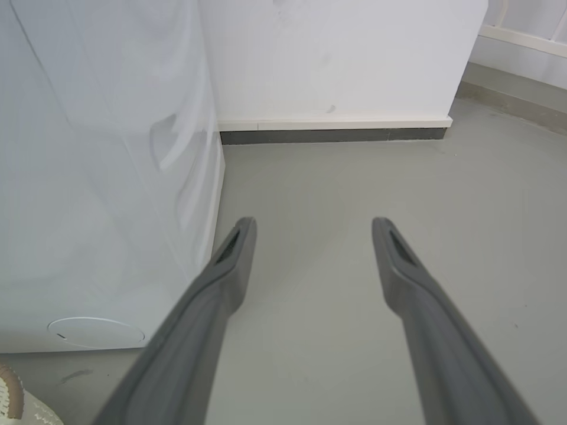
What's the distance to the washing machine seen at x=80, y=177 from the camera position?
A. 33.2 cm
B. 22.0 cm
B.
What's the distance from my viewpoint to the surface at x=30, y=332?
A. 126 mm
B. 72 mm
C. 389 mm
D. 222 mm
C.
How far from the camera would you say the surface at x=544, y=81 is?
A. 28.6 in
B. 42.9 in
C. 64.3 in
B.
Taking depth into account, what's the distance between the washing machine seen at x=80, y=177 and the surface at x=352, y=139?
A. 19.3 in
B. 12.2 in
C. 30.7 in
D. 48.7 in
C.
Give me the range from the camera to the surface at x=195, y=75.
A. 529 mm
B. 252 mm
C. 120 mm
A.
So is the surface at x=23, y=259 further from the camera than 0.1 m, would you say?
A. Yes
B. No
A.
